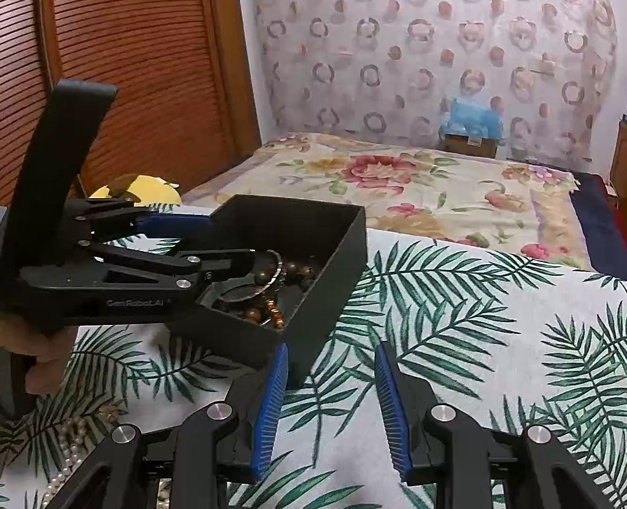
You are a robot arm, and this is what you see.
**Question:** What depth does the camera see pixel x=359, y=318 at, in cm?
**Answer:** 22.8 cm

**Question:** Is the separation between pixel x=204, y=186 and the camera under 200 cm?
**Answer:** yes

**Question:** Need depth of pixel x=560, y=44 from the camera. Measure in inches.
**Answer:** 43.8 in

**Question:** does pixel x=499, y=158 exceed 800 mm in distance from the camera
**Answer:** yes

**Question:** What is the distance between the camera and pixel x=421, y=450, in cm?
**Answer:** 6.4 cm

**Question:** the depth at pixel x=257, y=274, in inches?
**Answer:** 10.0 in

